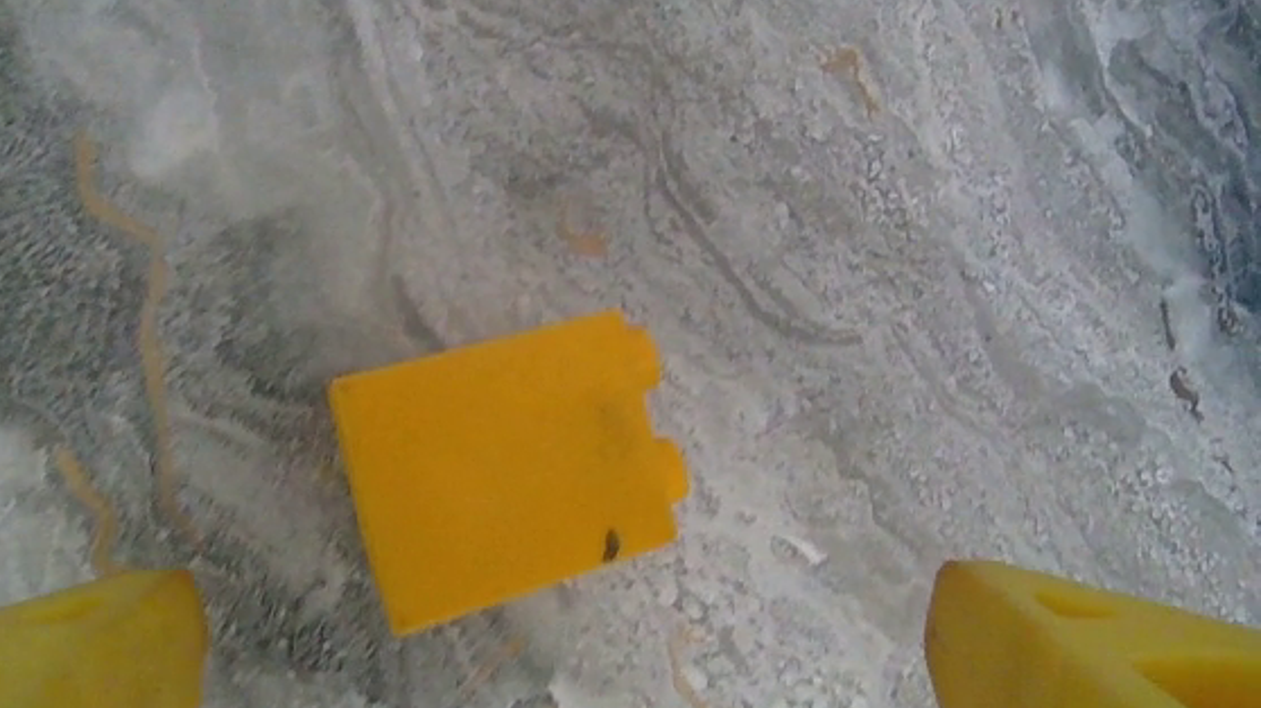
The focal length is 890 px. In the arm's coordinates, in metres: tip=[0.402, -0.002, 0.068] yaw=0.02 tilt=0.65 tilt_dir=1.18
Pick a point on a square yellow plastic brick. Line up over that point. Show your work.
Square yellow plastic brick: at (505, 467)
Spot straight below the gripper: (520, 583)
Offset right in the image ≈ -0.003 m
Offset up in the image ≈ 0.014 m
Image right, in the arm's axes = (cos(yaw), sin(yaw)) = (cos(0.02), sin(0.02)) = (1.000, 0.020)
Image up, in the arm's axes = (-sin(yaw), cos(yaw)) = (-0.020, 1.000)
Move = offset right × image right + offset up × image up = -0.003 × (1.000, 0.020) + 0.014 × (-0.020, 1.000) = (-0.003, 0.014) m
New position = tip + move = (0.402, -0.002) + (-0.003, 0.014) = (0.399, 0.012) m
Length of the move = √((-0.003)² + 0.014²) = 0.014 m
Already lined up (within 0.02 m)? 0.014 < 0.02, so yes
